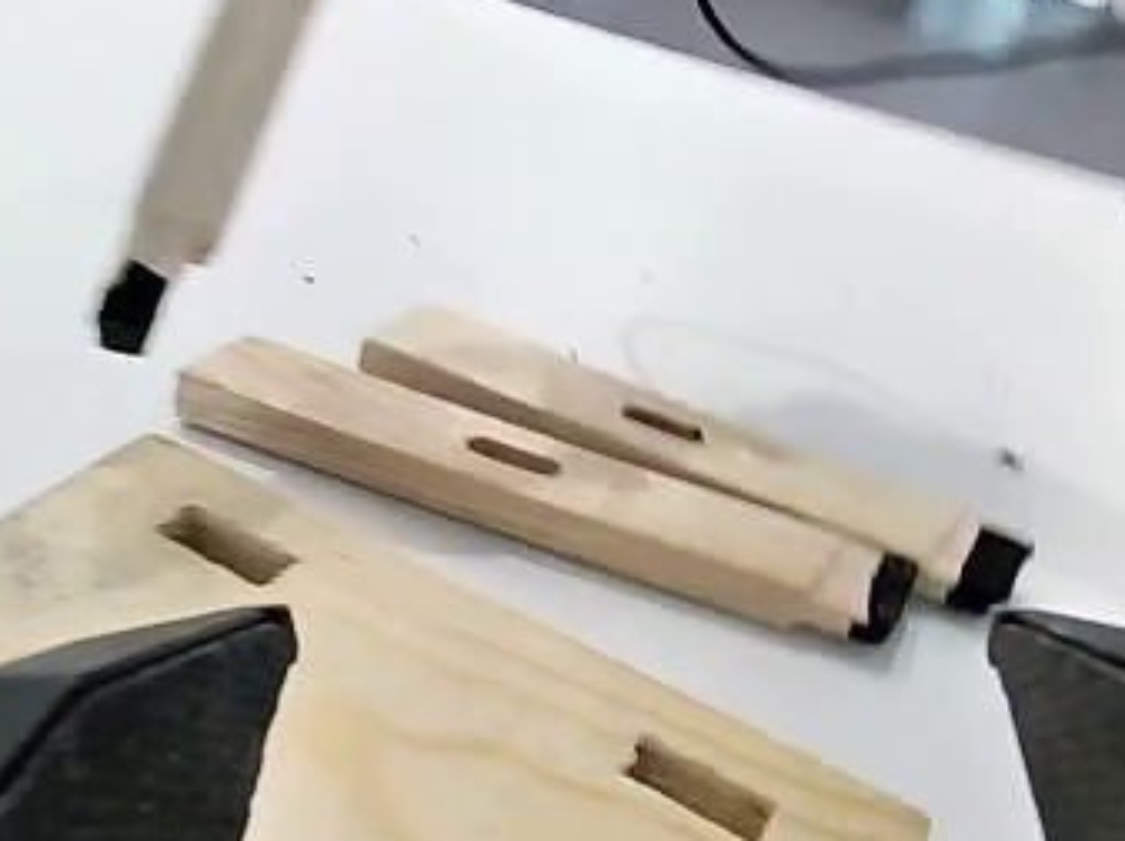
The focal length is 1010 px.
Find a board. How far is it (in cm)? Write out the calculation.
Location: (448, 355)
Opposite edges: (388, 327), (1014, 578)
Size in pixels = sqrt((1014 - 388)^2 + (578 - 327)^2) = 674 px
True size ≈ 23.5 cm
Depth = focal length * true size / size in pixels = 1010 * 23.5 / 674 = 35.2 cm
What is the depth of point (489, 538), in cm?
32.1
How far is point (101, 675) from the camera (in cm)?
7.0
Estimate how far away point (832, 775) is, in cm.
24.2
